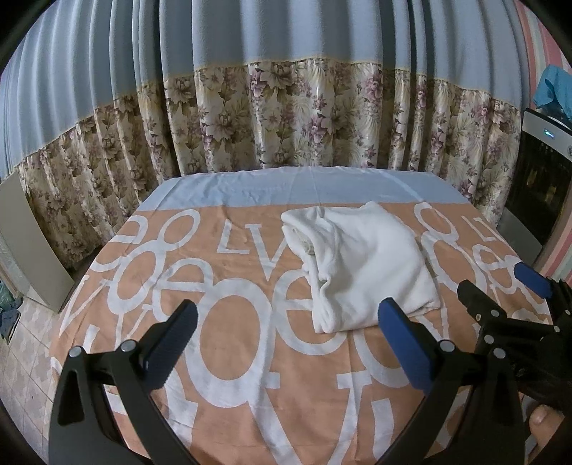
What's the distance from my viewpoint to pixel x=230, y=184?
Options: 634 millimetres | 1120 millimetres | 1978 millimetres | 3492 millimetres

634 millimetres

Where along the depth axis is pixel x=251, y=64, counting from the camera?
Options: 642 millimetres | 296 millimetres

642 millimetres

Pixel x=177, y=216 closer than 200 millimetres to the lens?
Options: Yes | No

No

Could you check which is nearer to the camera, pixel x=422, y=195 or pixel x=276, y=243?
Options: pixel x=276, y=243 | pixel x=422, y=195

pixel x=276, y=243

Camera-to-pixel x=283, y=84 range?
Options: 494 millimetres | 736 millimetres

736 millimetres

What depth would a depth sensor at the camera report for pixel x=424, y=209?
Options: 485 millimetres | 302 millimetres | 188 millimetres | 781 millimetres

485 millimetres

